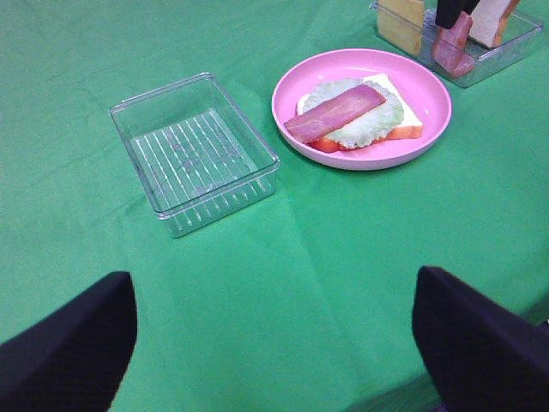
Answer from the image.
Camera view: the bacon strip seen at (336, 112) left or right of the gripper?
Right

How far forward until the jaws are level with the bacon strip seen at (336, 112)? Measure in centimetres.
39.5 cm

